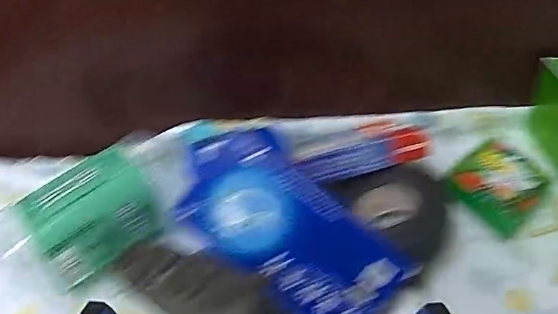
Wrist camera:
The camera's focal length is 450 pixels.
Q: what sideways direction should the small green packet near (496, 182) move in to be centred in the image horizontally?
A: left
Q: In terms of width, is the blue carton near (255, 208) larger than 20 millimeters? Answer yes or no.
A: yes
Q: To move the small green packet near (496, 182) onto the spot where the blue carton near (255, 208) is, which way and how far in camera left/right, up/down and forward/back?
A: 149 millimeters left, then 13 millimeters down, then 58 millimeters back
